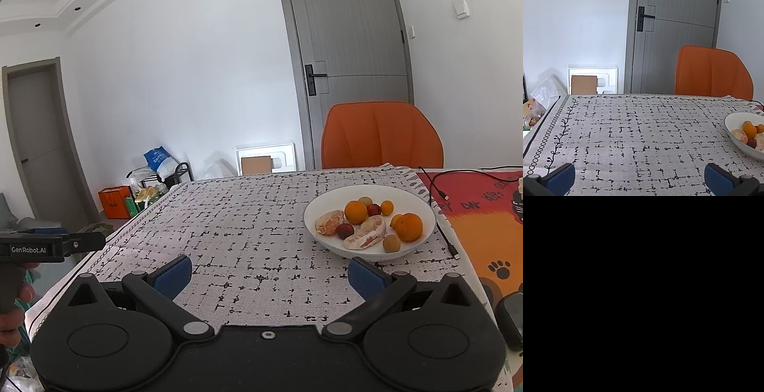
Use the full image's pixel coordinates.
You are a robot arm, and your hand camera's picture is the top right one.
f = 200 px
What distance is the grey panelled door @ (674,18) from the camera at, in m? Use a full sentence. The distance between the lens and the grey panelled door @ (674,18) is 1.746 meters.
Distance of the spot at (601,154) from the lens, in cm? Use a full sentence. Along the camera's viewing axis, the spot at (601,154) is 34.9 centimeters out.
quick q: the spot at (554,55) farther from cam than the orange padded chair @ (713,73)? Yes.
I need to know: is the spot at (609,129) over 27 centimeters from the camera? Yes.
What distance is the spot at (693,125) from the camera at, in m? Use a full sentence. The spot at (693,125) appears at a camera distance of 0.479 meters.
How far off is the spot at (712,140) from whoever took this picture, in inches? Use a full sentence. The distance from the camera to the spot at (712,140) is 16.9 inches.
